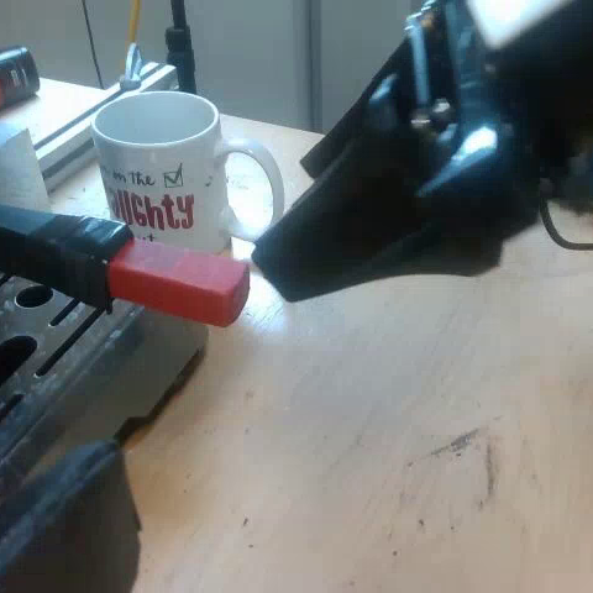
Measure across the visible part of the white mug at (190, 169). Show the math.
Physical span ≈ 10.8 cm
Opposite edges: (105, 190), (267, 152)
Span in pixels = √((267 − 105)² + (190 − 152)²) = 166 px
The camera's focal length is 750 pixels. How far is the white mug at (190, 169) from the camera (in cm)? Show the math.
Depth = focal length × physical span ÷ span in pixels = 750 × 10.8 ÷ 166 = 48.8 cm
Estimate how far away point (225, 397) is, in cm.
42.2
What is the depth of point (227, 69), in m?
1.349
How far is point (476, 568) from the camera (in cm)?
34.4
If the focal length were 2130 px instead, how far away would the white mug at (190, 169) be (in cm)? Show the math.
Depth = focal length × physical span ÷ span in pixels = 2130 × 10.8 ÷ 166 = 138.6 cm
